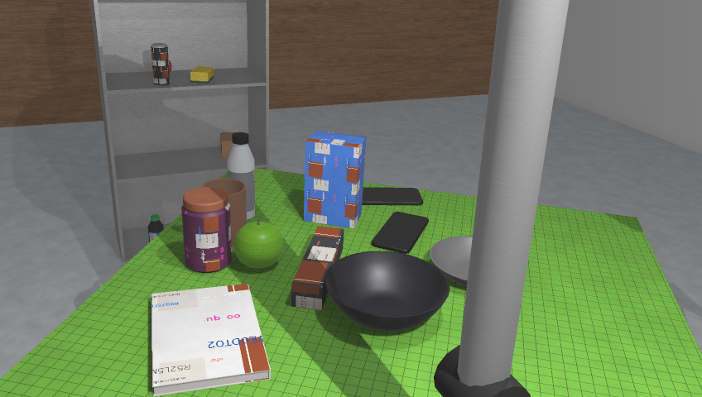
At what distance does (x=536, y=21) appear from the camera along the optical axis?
413mm

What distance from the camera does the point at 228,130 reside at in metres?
2.48

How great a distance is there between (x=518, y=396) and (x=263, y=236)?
0.53 metres

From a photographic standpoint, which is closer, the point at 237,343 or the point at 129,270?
the point at 237,343

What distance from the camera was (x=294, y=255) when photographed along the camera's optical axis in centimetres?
106.0

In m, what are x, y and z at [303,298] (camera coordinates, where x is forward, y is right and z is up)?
(0.914, -0.069, -0.145)

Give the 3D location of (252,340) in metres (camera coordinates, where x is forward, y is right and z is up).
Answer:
(0.822, -0.128, -0.185)

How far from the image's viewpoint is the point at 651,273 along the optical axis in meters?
1.07

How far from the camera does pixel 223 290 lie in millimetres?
926

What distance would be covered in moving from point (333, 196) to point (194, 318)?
380 mm

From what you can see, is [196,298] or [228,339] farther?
[196,298]

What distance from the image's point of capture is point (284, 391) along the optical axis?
0.76 m

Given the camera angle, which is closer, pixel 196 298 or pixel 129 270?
pixel 196 298

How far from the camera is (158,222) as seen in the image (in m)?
2.29

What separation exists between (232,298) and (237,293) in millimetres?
14

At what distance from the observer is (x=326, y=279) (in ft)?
2.92

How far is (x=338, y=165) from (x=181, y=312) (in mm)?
392
